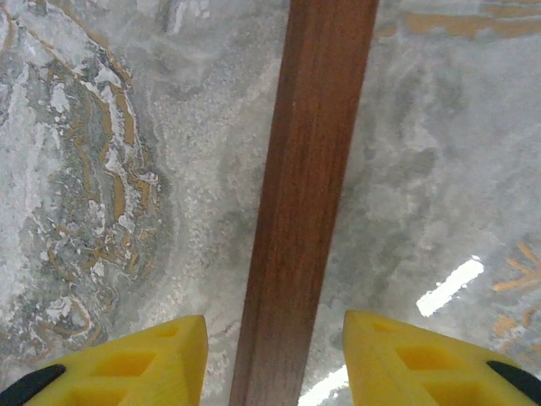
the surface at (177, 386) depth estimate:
68 millimeters.
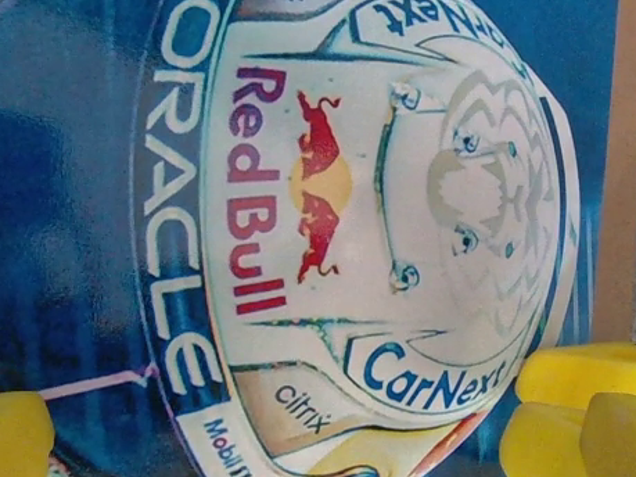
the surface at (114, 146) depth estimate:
97 millimeters.
